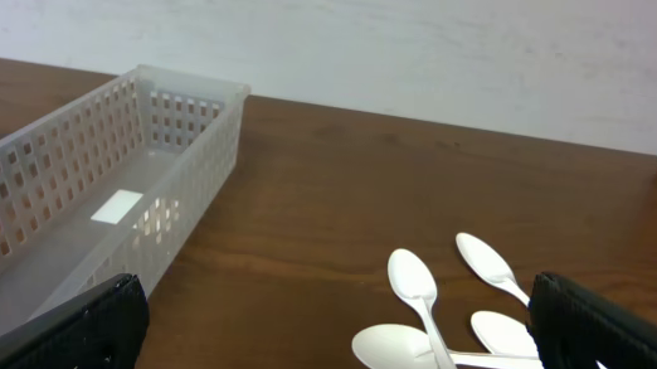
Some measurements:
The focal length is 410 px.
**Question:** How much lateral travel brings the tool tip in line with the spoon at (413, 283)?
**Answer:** 2.7in right

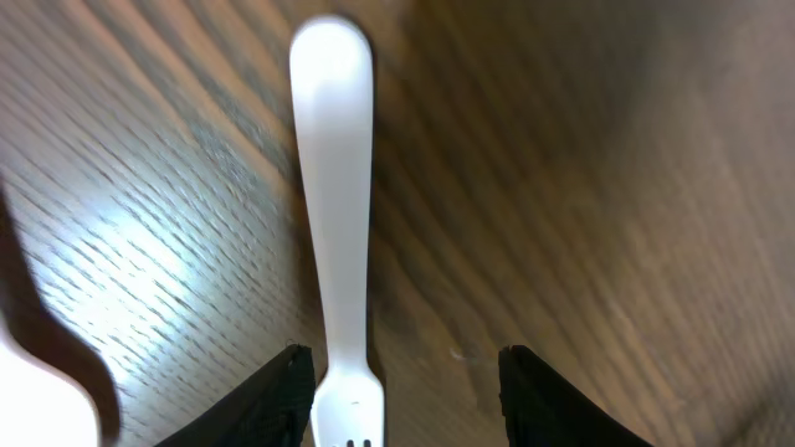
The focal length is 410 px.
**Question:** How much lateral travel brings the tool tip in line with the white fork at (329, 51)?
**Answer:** 0.7in left

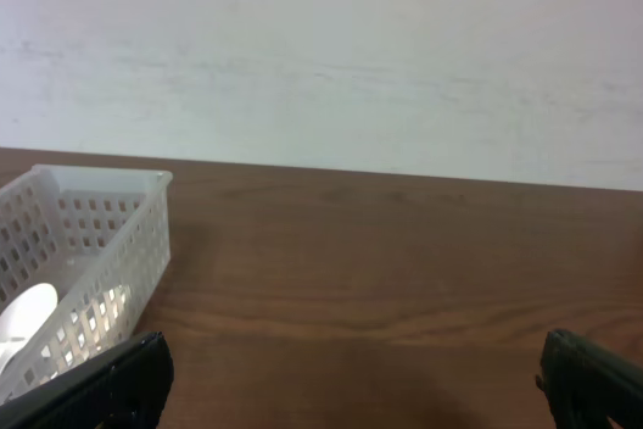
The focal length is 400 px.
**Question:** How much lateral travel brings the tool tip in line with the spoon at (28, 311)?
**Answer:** 9.6in left

